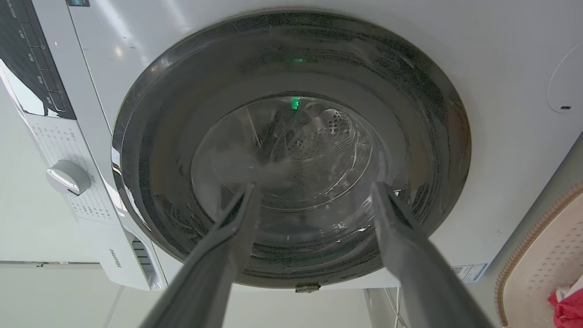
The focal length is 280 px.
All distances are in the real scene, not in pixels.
| distance pixel (187, 199) to pixel (461, 124) | 16.0 inches |
| pixel (549, 263) distance from viewpoint | 15.4 inches |
| camera-to-pixel (187, 199) distance | 17.3 inches |
| pixel (437, 85) ↔ pixel (576, 0) distance | 8.3 inches |
| nearer of pixel (461, 124) and pixel (243, 70) | pixel (243, 70) |
